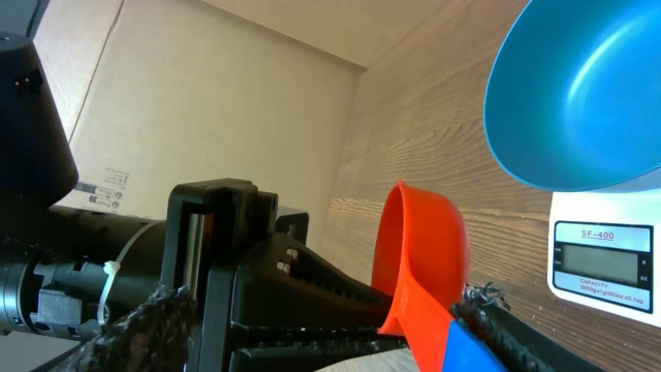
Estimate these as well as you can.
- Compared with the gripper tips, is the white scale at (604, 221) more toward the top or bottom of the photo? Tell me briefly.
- The white scale at (604, 221) is closer to the top edge than the gripper tips.
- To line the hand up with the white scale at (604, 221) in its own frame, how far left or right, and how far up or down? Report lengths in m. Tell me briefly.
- You'd move 0.203 m to the right and 0.055 m down.
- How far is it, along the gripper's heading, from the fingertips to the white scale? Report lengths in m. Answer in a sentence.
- For the fingertips to be even with the white scale, the arm must advance 0.140 m.
